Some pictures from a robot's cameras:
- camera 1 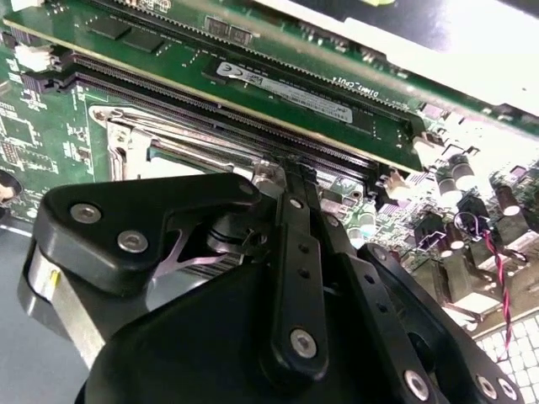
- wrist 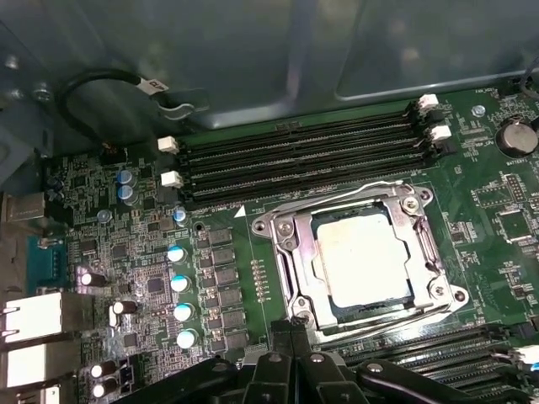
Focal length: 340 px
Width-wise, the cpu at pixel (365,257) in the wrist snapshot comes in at 4.5 centimeters.
